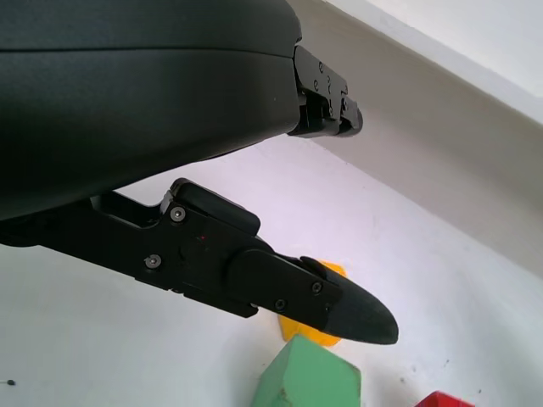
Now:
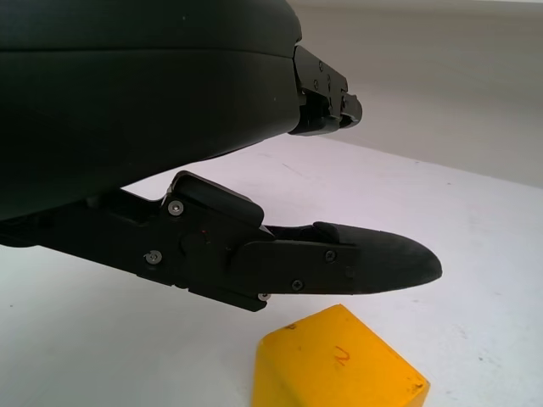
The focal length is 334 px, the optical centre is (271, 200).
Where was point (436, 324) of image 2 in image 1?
[362, 278]
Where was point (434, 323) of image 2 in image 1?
[361, 278]
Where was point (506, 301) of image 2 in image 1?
[398, 270]
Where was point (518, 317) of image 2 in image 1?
[402, 279]
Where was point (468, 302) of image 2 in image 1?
[378, 268]
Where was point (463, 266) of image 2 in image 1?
[377, 246]
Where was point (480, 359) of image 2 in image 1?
[382, 299]
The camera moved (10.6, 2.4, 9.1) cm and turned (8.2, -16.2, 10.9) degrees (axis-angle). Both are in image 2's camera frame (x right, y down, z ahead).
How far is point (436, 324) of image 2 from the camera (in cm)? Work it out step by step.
Same point in image 1: (362, 278)
Lens distortion: small
Without the rotation = (362, 278) rotated by (-8.2, 16.2, -10.9) degrees = (504, 313)
Disparity in x = 504 - 436 = 68 px
Pixels from centre = 504 - 271 = 233 px
Depth = (focal length * move right - pixels from centre * move ahead) / disparity = (334 * 10.6 - 233 * 9.1) / 68 = (3540.4 - 2120.3) / 68 = 1420.1 / 68 = 20.9 cm
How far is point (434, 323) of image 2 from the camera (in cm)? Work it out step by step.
Same point in image 1: (361, 278)
Lens distortion: small
Without the rotation = (361, 278) rotated by (-8.2, 16.2, -10.9) degrees = (502, 313)
Disparity in x = 502 - 434 = 68 px
Pixels from centre = 502 - 271 = 231 px
Depth = (focal length * move right - pixels from centre * move ahead) / disparity = (334 * 10.6 - 231 * 9.1) / 68 = (3540.4 - 2102.1) / 68 = 1438.3 / 68 = 21.2 cm
